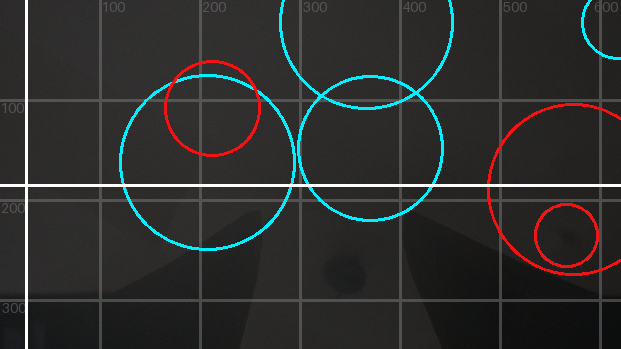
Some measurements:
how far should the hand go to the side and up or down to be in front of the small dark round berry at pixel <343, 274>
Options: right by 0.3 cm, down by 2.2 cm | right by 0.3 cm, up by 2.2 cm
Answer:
right by 0.3 cm, down by 2.2 cm
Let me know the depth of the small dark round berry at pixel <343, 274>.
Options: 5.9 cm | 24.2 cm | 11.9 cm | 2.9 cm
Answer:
11.9 cm
